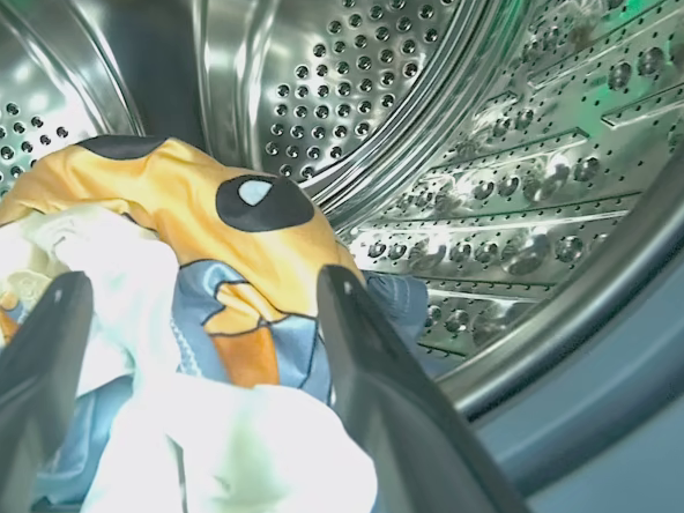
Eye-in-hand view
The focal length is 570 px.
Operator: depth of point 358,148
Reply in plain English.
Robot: 16.6 inches, roughly.
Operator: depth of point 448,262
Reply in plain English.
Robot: 13.9 inches, roughly.
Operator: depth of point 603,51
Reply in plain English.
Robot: 12.5 inches, roughly.
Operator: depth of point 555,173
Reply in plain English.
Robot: 13.0 inches, roughly.
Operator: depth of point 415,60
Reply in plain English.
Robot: 15.8 inches, roughly.
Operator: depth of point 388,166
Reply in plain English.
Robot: 16.8 inches, roughly.
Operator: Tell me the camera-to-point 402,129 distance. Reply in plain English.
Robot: 16.5 inches, roughly.
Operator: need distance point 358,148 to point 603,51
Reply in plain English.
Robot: They're about 6.4 inches apart.
